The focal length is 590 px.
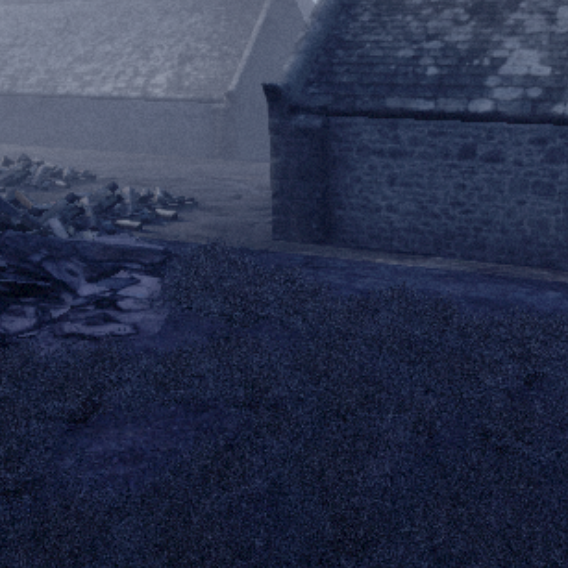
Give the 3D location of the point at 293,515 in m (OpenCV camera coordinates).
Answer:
(0.07, 1.62, 3.97)

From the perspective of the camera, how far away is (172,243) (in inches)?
552

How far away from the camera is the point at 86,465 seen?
5058mm

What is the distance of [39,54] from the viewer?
40329 mm

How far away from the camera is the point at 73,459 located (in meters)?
5.05

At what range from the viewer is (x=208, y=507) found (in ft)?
12.5

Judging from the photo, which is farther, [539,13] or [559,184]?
[539,13]

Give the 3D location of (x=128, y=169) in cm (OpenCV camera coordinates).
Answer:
(-655, -475, 2835)

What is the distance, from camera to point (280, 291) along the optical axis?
29.4 ft

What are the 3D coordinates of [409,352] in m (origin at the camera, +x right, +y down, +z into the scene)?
(1.45, 0.79, 6.54)

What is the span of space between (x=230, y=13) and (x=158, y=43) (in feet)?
14.4

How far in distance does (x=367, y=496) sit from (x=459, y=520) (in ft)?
2.16

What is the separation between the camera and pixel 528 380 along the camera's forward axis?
6.41 meters

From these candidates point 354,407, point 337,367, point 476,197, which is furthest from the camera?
point 476,197

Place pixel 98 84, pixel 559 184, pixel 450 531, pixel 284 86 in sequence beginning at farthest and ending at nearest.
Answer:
pixel 98 84, pixel 284 86, pixel 559 184, pixel 450 531

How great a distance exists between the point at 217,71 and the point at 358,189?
22.9 metres

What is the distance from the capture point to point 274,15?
35.6m

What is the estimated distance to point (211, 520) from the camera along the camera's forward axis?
12.9ft

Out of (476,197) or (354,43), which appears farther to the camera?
(354,43)

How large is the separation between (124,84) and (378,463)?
115ft

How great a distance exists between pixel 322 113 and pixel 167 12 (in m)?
28.7

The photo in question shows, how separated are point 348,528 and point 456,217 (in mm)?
9824
